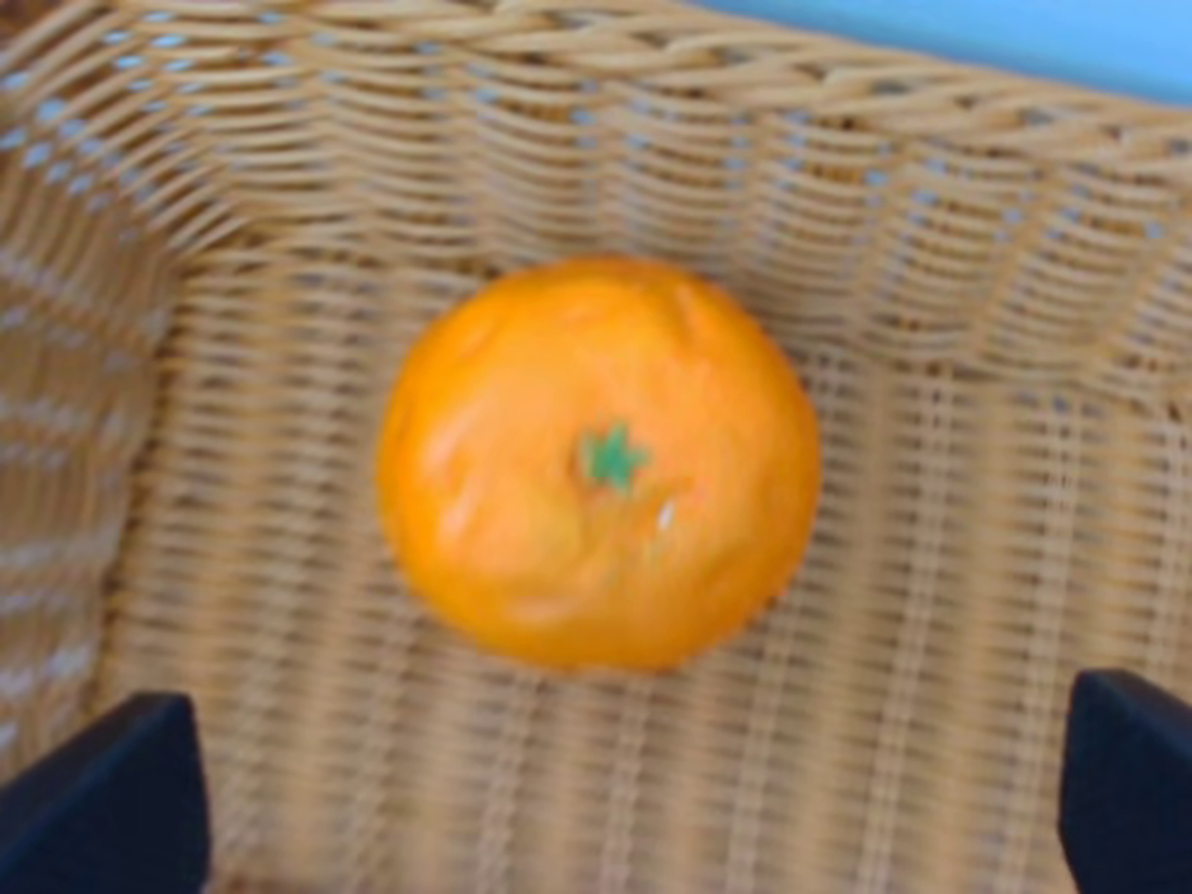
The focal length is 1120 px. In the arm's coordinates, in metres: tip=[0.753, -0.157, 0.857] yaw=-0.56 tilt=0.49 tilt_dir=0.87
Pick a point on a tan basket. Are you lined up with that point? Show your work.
Tan basket: pixel (250, 190)
Going straight down, the gripper lands at: (594, 681)
Gap right in the picture ≈ -0.064 m
Gap up in the picture ≈ 0.093 m
Picture right, in the arm's axes = (cos(yaw), sin(yaw)) = (cos(-0.56), sin(-0.56)) = (0.847, -0.531)
Picture up, in the arm's axes = (-sin(yaw), cos(yaw)) = (0.531, 0.847)
Move = gap right · picture right + gap up · picture up = -0.064 · (0.847, -0.531) + 0.093 · (0.531, 0.847) = (-0.005, 0.113) m
Target = tip + move = (0.753, -0.157) + (-0.005, 0.113) = (0.748, -0.044) m
Distance to move = √((-0.005)² + 0.113²) = 0.113 m
Lined up (within 0.02 m)? 0.113 ≥ 0.02, so no
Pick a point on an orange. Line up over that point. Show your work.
Orange: pixel (598, 455)
Going straight down, the gripper lands at: (594, 681)
Gap right in the picture ≈ 0.001 m
Gap up in the picture ≈ 0.036 m
Picture right, in the arm's axes = (cos(yaw), sin(yaw)) = (cos(-0.56), sin(-0.56)) = (0.847, -0.531)
Picture up, in the arm's axes = (-sin(yaw), cos(yaw)) = (0.531, 0.847)
Move = gap right · picture right + gap up · picture up = 0.001 · (0.847, -0.531) + 0.036 · (0.531, 0.847) = (0.020, 0.030) m
Target = tip + move = (0.753, -0.157) + (0.020, 0.030) = (0.773, -0.127) m
Distance to move = √(0.020² + 0.030²) = 0.036 m
Lined up before the move (within 0.02 m)? 0.036 ≥ 0.02, so no
